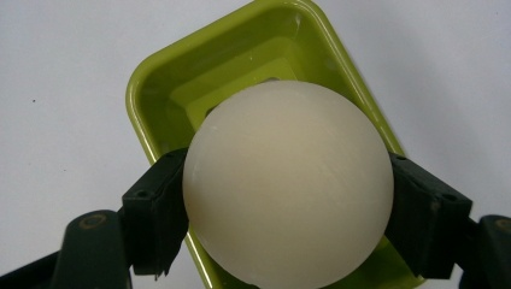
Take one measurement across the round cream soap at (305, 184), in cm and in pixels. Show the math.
Actual span ≈ 6.2 cm
Opposite edges: (183, 184), (392, 184)
Span in pixels = 392 − 183 = 209 px
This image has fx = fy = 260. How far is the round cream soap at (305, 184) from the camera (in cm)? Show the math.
Distance = focal length × actual span / span in pixels = 260 × 6.2 / 209 = 7.7 cm
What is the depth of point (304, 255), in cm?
7.2
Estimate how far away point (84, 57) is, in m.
0.15
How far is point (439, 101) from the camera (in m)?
0.13
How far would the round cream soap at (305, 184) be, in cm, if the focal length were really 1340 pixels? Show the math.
Distance = focal length × actual span / span in pixels = 1340 × 6.2 / 209 = 39.8 cm
